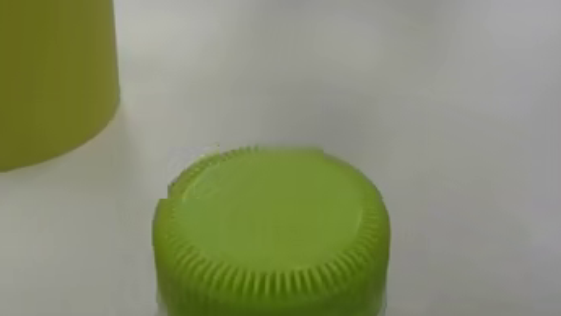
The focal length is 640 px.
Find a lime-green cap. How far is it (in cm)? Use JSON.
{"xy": [244, 258], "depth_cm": 7.6}
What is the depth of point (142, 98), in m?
0.487
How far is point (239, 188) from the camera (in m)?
0.085
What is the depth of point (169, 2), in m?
0.623
